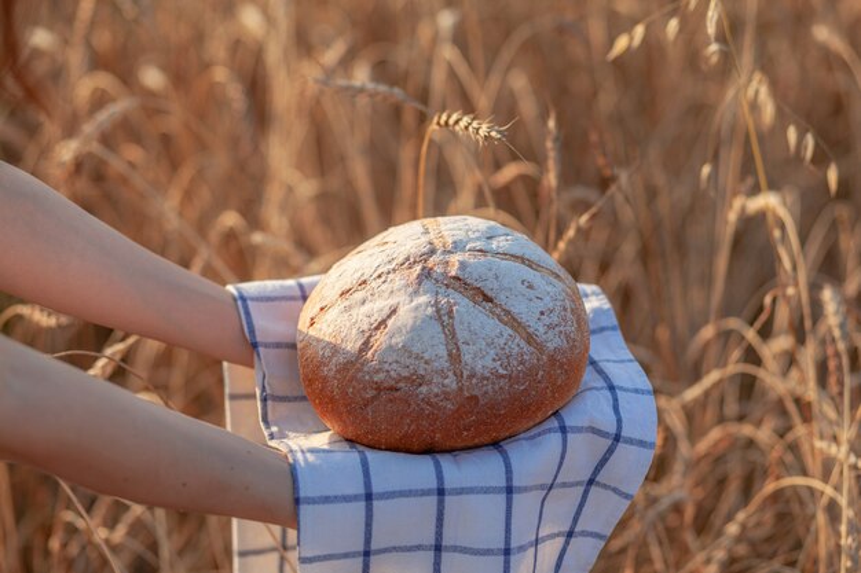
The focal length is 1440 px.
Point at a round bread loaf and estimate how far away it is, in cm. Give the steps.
Position in the image: (442, 338)
Endpoints: (299, 360), (585, 313)
Span in the image = √((585 - 299)² + (360 - 313)²) = 290 px
Real span ≈ 22.5 cm
Depth = focal length · real span / span in the image = 1440 · 22.5 / 290 = 111.7 cm
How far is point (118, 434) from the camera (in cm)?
97.4
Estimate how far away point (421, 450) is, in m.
1.106
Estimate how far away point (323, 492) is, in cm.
105.5
